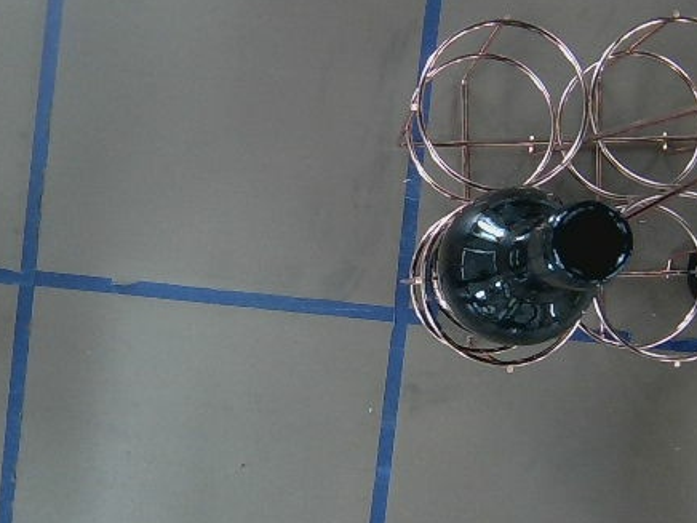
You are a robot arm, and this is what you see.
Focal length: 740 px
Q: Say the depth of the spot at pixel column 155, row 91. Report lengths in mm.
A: Approx. 485 millimetres
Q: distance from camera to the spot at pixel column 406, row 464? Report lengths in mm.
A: Approx. 480 millimetres
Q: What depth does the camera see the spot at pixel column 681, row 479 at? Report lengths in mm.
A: Approx. 477 millimetres
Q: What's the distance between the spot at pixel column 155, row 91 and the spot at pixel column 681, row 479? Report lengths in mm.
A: Approx. 427 millimetres
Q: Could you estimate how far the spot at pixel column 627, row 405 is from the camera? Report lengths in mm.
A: Approx. 478 millimetres
